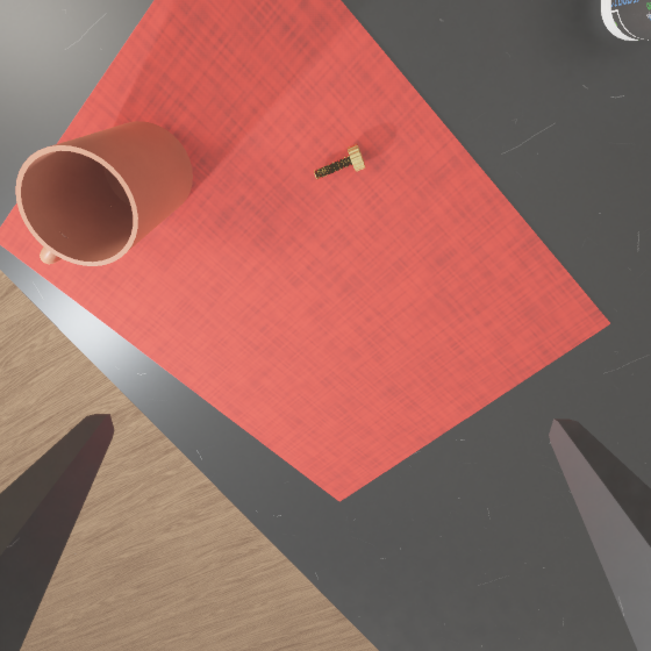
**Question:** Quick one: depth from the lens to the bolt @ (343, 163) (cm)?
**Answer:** 37.7 cm

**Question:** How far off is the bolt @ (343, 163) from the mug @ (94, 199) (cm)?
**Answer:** 19.1 cm

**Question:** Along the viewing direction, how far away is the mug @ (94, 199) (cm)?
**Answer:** 37.8 cm

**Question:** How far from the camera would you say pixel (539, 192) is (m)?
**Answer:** 0.393 m

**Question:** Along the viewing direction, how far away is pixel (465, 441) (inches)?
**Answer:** 20.4 in

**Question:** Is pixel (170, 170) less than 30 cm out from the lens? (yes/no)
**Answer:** no

